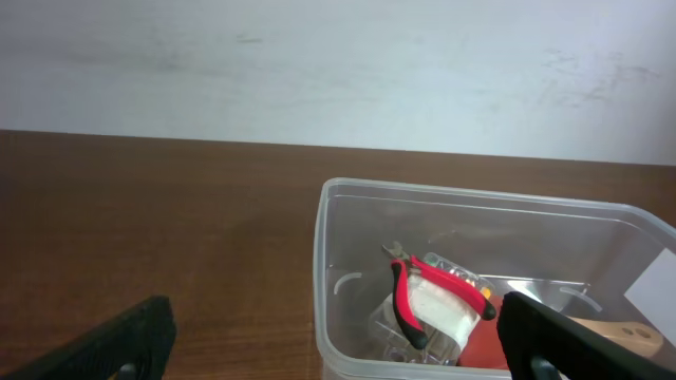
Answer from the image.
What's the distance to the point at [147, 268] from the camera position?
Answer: The depth of the point at [147, 268] is 32.7 centimeters.
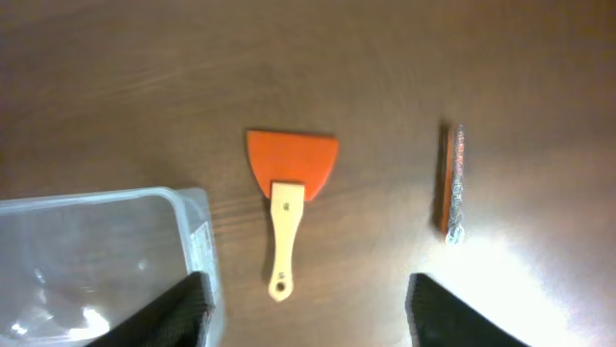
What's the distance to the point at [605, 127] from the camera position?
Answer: The depth of the point at [605, 127] is 33.9 centimeters.
